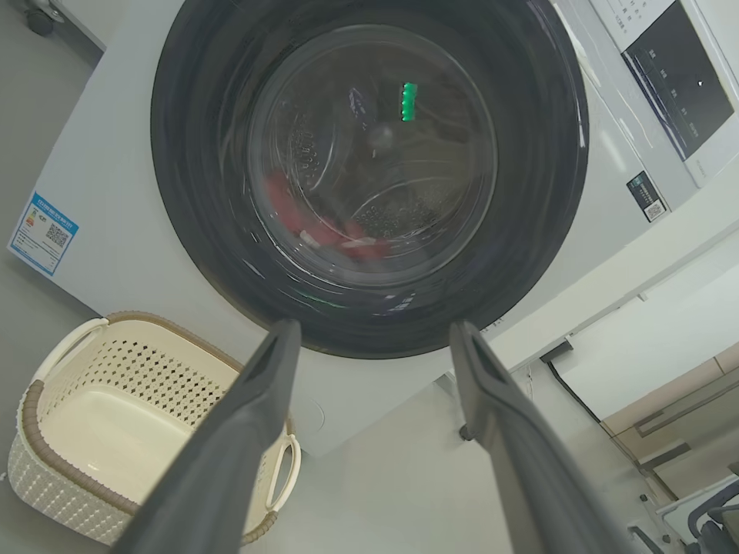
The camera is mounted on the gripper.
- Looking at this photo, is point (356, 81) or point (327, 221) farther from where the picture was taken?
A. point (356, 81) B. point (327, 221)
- B
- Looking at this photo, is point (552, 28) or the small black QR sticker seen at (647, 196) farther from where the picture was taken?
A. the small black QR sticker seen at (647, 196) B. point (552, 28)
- A
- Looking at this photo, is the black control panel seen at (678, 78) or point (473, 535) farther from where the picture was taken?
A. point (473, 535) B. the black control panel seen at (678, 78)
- A
